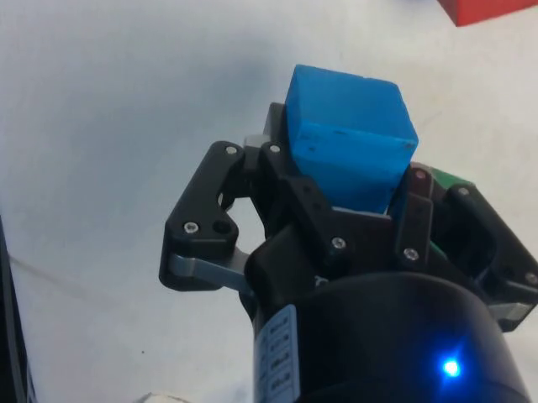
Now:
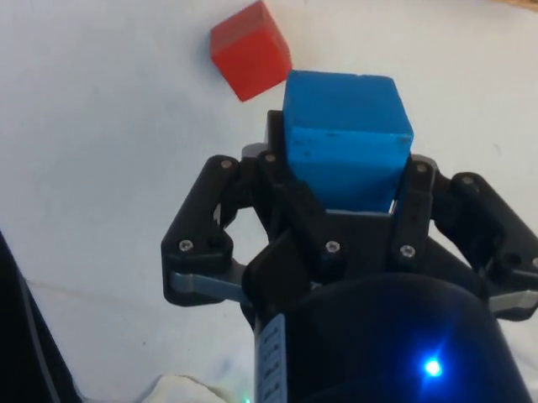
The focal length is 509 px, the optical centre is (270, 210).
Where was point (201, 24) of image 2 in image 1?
out of view
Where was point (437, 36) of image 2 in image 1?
out of view
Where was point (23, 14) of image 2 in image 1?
out of view
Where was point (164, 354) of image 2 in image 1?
[163, 371]
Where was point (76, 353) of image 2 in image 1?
[48, 353]
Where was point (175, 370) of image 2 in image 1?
[170, 392]
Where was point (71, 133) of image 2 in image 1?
[147, 34]
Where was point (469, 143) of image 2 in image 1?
out of view
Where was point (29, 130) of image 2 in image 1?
[85, 14]
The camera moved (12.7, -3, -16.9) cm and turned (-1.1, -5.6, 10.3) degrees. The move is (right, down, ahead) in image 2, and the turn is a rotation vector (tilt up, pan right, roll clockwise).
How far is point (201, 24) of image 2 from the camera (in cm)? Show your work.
In image 1: out of view, so can't triangulate
Estimated depth ≈ 42.8 cm
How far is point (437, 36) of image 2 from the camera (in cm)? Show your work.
In image 1: out of view, so can't triangulate
Estimated depth ≈ 44.4 cm
